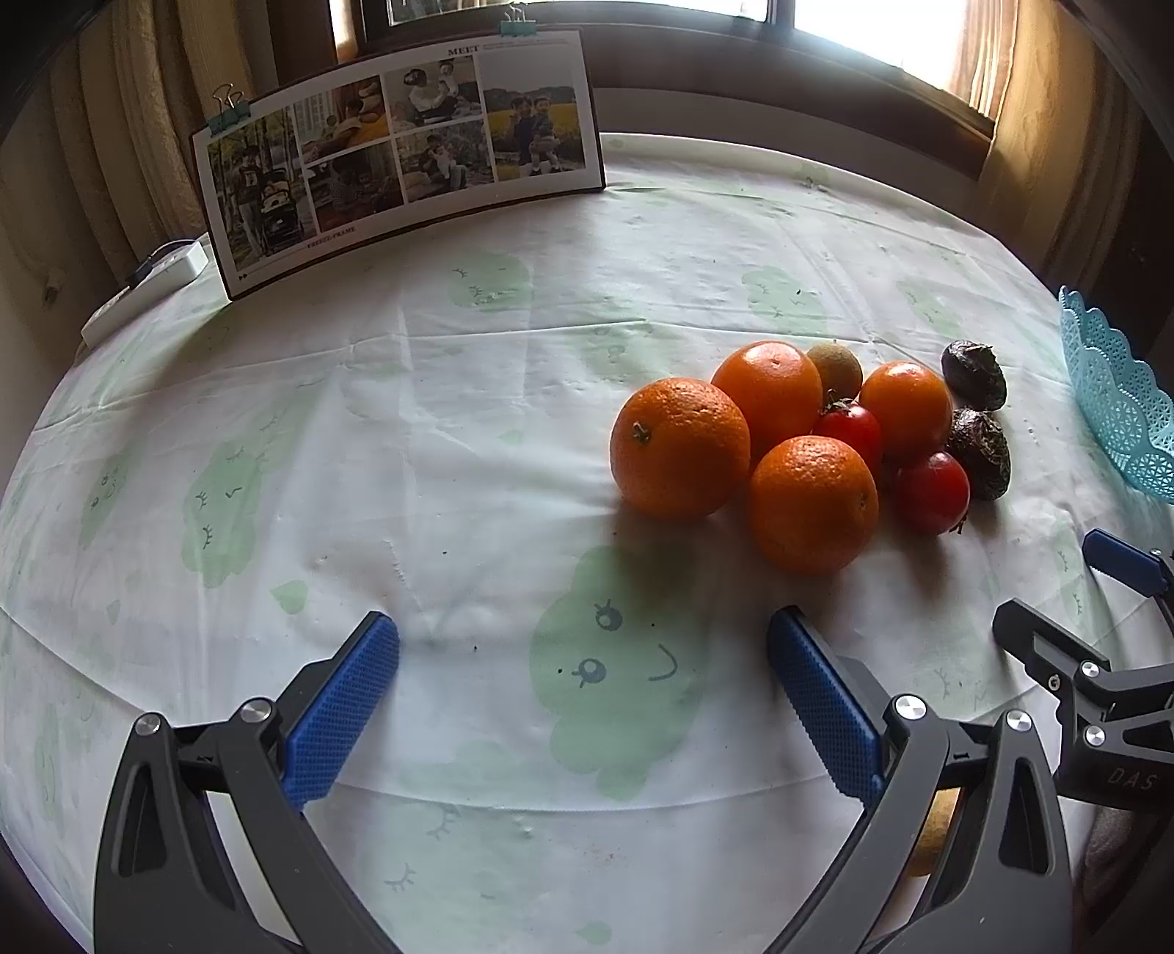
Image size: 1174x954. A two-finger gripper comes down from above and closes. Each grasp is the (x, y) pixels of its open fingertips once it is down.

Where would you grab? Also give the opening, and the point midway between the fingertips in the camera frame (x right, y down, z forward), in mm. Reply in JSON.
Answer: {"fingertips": [[602, 440], [869, 561]], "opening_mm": 90, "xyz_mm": [46, 4, 124]}

